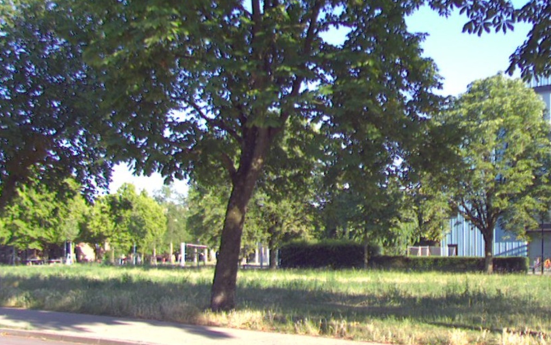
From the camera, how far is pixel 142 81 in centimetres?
1164

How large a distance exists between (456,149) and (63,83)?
461 inches

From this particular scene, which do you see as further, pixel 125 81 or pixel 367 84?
pixel 125 81

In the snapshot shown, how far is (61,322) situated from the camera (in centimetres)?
1319

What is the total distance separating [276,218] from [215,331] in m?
32.1

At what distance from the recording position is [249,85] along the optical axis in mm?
11117

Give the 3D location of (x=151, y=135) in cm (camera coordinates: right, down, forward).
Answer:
(-228, -65, 1305)

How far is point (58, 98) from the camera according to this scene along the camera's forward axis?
19143mm

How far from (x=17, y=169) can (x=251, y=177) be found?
9343 mm

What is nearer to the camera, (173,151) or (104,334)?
(104,334)

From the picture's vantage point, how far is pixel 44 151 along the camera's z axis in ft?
61.6

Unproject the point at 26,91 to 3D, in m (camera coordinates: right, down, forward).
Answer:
(-6.65, -2.06, 19.18)

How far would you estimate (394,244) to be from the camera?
1993 inches

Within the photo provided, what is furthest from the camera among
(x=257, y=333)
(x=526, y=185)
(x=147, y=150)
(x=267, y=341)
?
(x=526, y=185)

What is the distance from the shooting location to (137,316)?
13.7 m

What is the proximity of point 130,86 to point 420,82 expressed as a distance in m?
5.50

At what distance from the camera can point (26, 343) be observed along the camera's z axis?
11.1 m

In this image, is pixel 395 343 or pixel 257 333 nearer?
pixel 395 343

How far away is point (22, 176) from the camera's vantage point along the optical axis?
20125 mm

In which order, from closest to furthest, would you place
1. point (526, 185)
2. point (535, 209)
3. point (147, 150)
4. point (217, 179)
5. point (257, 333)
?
1. point (257, 333)
2. point (147, 150)
3. point (217, 179)
4. point (535, 209)
5. point (526, 185)

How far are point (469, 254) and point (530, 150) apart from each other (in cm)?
1811

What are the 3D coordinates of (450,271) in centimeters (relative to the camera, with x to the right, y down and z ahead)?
(1043, 567, 3928)

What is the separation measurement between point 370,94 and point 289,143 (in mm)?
4642
